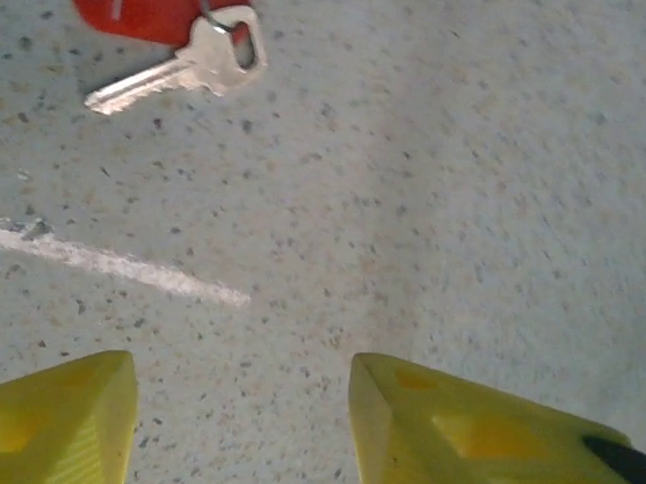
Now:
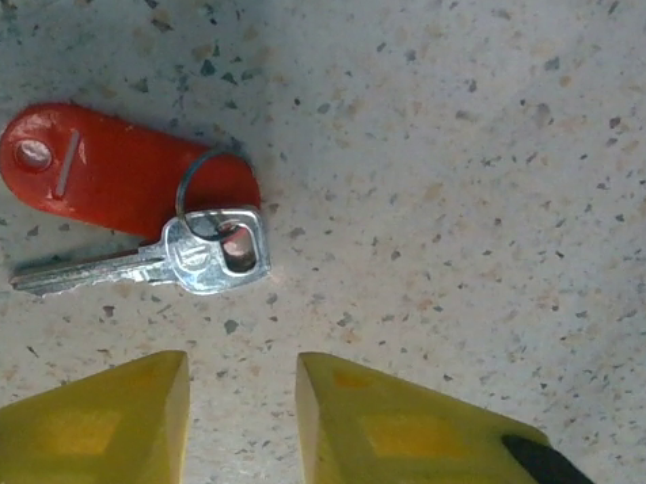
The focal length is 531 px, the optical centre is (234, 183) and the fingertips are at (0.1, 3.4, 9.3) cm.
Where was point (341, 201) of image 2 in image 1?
[304, 6]
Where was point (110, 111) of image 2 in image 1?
out of view
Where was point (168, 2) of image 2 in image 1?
out of view
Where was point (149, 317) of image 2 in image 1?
[188, 126]
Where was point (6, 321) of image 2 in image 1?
[82, 145]
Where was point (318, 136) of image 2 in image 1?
out of view
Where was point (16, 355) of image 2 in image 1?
[93, 178]
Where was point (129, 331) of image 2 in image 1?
[175, 141]
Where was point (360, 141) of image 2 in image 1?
out of view
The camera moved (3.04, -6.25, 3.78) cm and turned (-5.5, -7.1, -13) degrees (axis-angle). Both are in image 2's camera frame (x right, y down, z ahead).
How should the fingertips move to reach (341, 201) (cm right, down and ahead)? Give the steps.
In image 1: (304, 6)
Lens distortion: small
Without the rotation = (304, 6) rotated by (5.5, 7.1, 13) degrees = (423, -29)
Shift in y = -29 - 201 = -230 px
Pixels from centre = -29 - 183 = -212 px
Depth = (focal length × move down - pixels from centre × move ahead) / shift = (531 × (-6.25) - (-212) × 3.78) / (-230) = (-3318.75 - (-801.36)) / (-230) = -2517.39 / (-230) = 10.9 cm
Right of the camera = (x - centre x) × depth / focal length = (341 - 234) × 10.9 / 531 = 2.2 cm
Down from the camera = (y - centre y) × depth / focal length = (201 - 183) × 10.9 / 531 = 0.4 cm
Offset = (right, down, depth) - fingertips = (2.2, 0.4, 10.9) - (0.1, 3.4, 9.3) = (2.1, -3.0, 1.6) cm
Would closing now pinch that exact spot? no
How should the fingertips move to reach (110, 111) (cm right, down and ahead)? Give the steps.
In image 1: out of view, so can't triangulate
Estimated depth ≈ 9.3 cm
Right of the camera = (x - centre x) × depth / focal length = (110 - 234) × 9.3 / 531 = -2.2 cm
Down from the camera = (y - centre y) × depth / focal length = (111 - 183) × 9.3 / 531 = -1.3 cm
Offset = (right, down, depth) - fingertips = (-2.2, -1.3, 9.3) - (0.1, 3.4, 9.3) = (-2.3, -4.7, 0.0) cm
Would closing now pinch that exact spot? no
